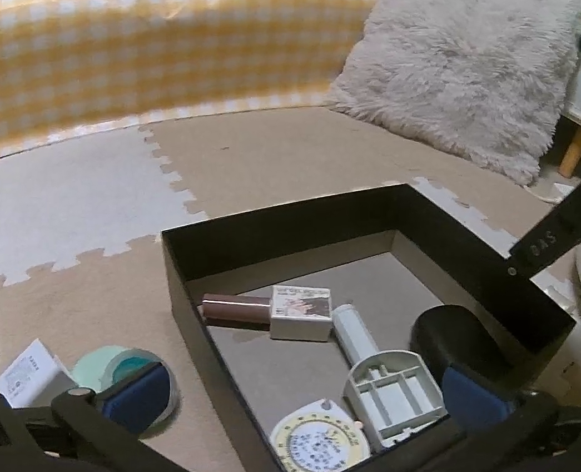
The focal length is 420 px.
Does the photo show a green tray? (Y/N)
N
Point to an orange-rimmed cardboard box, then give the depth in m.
I can't tell, because I don't see any orange-rimmed cardboard box.
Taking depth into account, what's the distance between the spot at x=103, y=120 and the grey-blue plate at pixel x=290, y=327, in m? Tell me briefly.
I'd need a view that shows the grey-blue plate, and this one doesn't.
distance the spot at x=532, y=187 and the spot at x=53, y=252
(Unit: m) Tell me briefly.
The distance from the spot at x=532, y=187 to the spot at x=53, y=252 is 0.620 m.
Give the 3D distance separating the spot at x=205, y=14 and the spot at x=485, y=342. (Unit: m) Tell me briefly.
The straight-line distance between the spot at x=205, y=14 and the spot at x=485, y=342 is 0.516 m.
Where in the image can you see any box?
x=546, y=317
